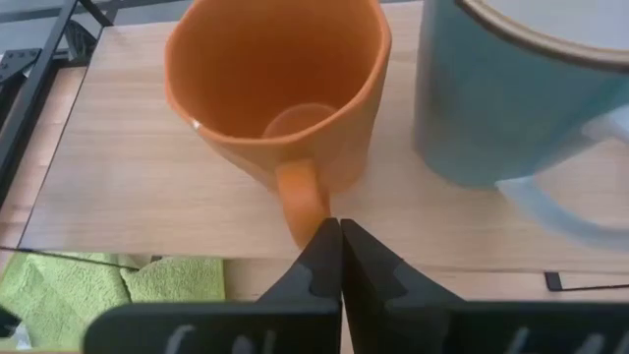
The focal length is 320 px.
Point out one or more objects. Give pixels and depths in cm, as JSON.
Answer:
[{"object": "pale green mug", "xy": [511, 93], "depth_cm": 10.0}, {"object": "brown-orange mug", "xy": [280, 93], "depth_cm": 19.8}]

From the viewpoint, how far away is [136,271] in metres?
0.316

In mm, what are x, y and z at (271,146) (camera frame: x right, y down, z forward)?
(-15, -11, 109)

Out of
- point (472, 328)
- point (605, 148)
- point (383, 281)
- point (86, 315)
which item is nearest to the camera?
point (472, 328)

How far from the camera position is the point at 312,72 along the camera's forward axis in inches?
7.24

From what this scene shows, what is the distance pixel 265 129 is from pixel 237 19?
2.96 inches

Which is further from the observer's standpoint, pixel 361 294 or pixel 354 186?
pixel 354 186

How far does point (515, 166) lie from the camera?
0.146 meters

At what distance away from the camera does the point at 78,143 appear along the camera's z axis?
0.239m

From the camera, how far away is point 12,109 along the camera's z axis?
18.19 inches

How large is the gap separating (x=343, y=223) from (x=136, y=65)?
0.819 ft

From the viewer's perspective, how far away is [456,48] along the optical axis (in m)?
0.102

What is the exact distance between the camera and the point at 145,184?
0.219m

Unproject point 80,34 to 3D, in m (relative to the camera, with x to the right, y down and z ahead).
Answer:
(-0.351, -0.211, 0.467)

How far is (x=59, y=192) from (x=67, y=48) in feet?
1.202

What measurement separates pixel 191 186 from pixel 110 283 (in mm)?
185

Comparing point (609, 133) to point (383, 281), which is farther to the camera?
point (609, 133)

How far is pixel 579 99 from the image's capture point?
0.089 m
